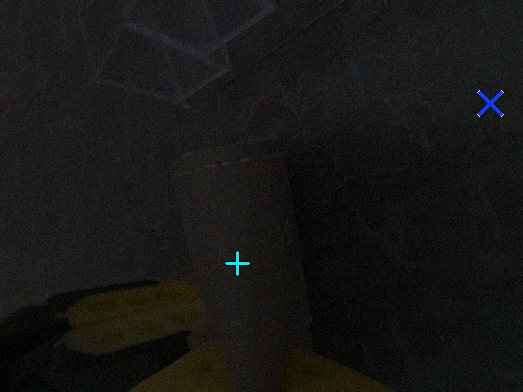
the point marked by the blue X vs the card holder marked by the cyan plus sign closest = the card holder marked by the cyan plus sign
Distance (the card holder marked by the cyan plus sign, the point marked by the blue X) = 7 centimeters
